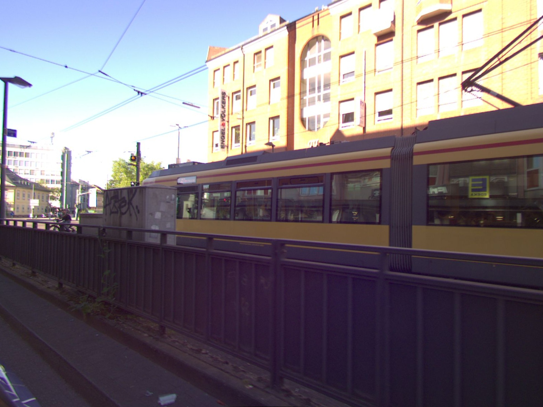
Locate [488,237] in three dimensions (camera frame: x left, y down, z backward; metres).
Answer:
(-3.98, 0.60, -6.22)

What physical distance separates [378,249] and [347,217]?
115 centimetres

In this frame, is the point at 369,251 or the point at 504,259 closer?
the point at 504,259

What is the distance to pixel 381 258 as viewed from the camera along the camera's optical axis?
7543mm

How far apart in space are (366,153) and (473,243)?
2909mm

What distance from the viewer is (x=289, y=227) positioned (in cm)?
928

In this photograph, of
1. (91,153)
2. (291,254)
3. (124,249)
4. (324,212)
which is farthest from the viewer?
(91,153)

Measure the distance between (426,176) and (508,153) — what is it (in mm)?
1438

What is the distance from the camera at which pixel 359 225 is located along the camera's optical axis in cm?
800

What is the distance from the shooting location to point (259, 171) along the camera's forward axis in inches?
402

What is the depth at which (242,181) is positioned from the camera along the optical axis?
10.6 meters

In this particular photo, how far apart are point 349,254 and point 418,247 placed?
1.61m

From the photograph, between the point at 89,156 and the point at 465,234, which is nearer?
the point at 465,234

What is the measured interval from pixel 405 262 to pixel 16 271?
7.89 metres

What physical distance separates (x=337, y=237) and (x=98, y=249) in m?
10.6

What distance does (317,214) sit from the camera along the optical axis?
8.45 meters

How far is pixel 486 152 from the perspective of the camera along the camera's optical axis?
6.35 meters

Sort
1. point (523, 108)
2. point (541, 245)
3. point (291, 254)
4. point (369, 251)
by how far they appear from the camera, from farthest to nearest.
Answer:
point (291, 254) > point (369, 251) > point (523, 108) > point (541, 245)

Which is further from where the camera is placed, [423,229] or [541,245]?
[423,229]

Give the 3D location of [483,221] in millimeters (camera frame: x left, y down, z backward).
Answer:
(-3939, 327, -6321)

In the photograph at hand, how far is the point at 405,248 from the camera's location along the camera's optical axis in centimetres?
731

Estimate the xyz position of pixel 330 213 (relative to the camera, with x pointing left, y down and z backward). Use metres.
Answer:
(-1.48, 0.25, -8.49)

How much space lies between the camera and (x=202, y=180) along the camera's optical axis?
12.0m
